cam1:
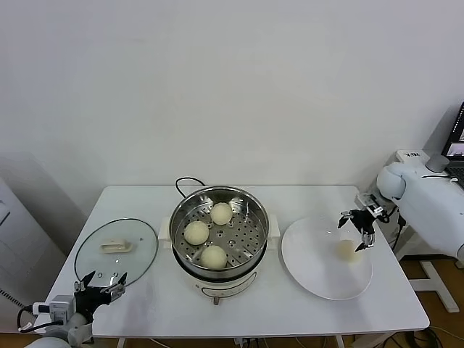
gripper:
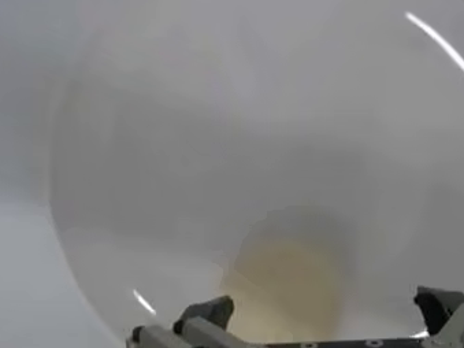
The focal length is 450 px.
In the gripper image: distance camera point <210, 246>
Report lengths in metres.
The distance from the camera to point <210, 246> is 0.306 m.
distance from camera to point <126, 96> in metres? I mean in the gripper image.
The distance from the camera to point <126, 96> is 0.311 m.
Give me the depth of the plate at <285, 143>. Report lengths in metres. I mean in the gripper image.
The plate at <285, 143> is at a depth of 0.310 m.
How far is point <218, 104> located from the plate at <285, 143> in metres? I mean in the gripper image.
The 3D distance between point <218, 104> and the plate at <285, 143> comes to 0.052 m.
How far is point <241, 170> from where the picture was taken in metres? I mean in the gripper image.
In camera coordinates, point <241, 170> has a depth of 0.310 m.
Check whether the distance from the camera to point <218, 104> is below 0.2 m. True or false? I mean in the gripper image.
False.
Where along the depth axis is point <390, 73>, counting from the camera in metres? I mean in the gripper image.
Point <390, 73> lies at roughly 0.307 m from the camera.
